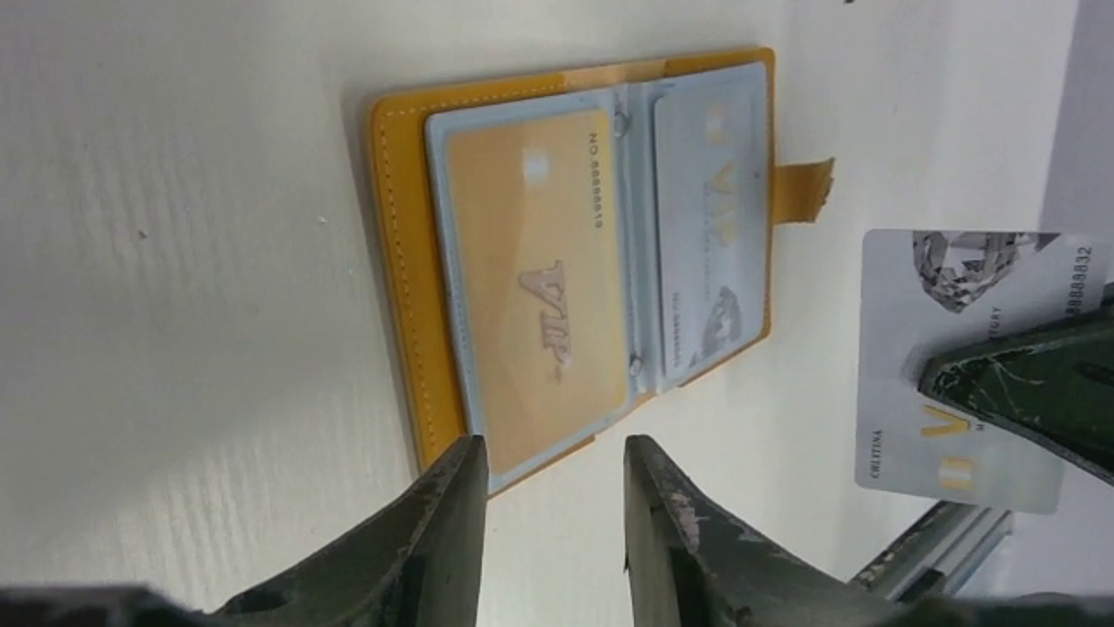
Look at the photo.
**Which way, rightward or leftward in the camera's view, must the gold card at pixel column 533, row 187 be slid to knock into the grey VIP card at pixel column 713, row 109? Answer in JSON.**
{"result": "rightward"}

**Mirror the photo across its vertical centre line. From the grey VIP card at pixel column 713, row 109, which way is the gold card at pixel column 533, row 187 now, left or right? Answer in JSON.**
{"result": "right"}

